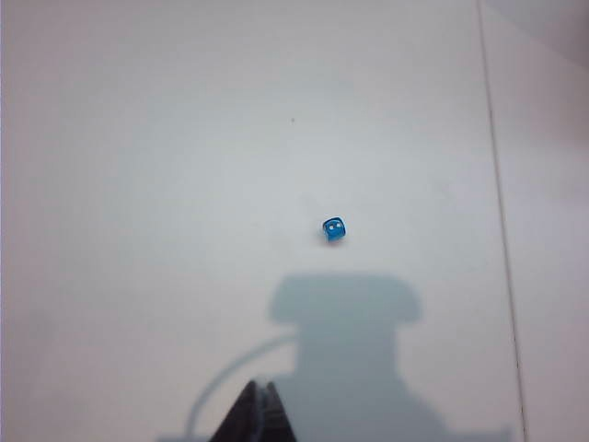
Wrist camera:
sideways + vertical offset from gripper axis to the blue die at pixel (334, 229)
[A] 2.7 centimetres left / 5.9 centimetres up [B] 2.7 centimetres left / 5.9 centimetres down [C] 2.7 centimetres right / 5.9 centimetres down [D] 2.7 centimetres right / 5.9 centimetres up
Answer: C
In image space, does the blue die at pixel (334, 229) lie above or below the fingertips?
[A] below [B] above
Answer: B
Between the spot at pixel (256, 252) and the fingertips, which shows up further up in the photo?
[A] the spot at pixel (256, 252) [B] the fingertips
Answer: A
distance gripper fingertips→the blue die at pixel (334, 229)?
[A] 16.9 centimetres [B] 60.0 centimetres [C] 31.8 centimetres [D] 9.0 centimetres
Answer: A
